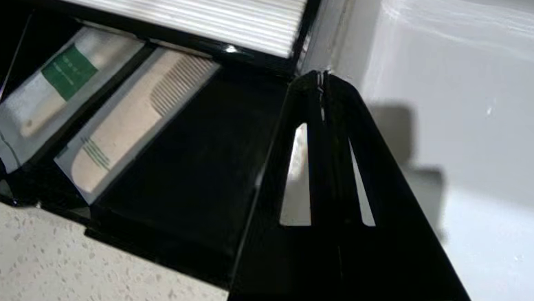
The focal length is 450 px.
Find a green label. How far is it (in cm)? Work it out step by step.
Location: (69, 70)
Opposite edges: (55, 57), (82, 86)
Span in pixels = sqrt((82 - 55)^2 + (86 - 57)^2) = 40 px
Physical span: about 2.4 cm
Depth = focal length * physical span / span in pixels = 450 * 2.4 / 40 = 27.0 cm
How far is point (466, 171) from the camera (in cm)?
38.5
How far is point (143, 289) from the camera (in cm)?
27.0
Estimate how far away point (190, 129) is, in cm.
28.0
